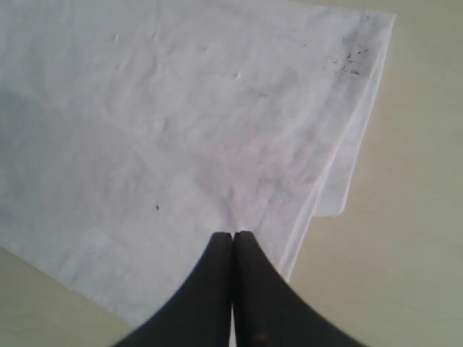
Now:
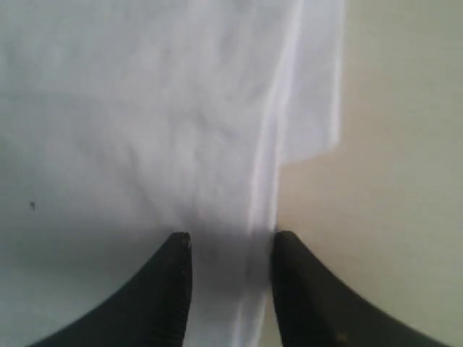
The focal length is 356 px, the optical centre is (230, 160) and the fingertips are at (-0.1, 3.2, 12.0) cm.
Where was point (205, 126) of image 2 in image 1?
[278, 188]
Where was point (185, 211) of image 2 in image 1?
[253, 228]
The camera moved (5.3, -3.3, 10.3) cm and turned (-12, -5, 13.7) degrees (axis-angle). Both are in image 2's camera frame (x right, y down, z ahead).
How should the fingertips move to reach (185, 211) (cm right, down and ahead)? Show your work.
Same point in image 1: (253, 228)
Lens distortion: small
With the camera's turn undone = (253, 228) rotated by (12, 5, -13.7) degrees = (290, 143)
Disparity in x = 290 - 185 = 105 px
Pixels from centre = 290 - 230 = 60 px
Depth = (focal length * move right - pixels from centre * move ahead) / disparity = (356 * 5.3 - 60 * 10.3) / 105 = (1886.8 - 618) / 105 = 1268.8 / 105 = 12.1 cm
Right of the camera = (x - centre x) * depth / focal length = (185 - 230) * 12.1 / 356 = -1.5 cm
Down from the camera = (y - centre y) * depth / focal length = (211 - 160) * 12.1 / 356 = 1.7 cm
Offset = (right, down, depth) - fingertips = (-1.5, 1.7, 12.1) - (-0.1, 3.2, 12.0) = (-1.4, -1.5, 0.1) cm
If I closed now, would that point be between the fingertips? maybe
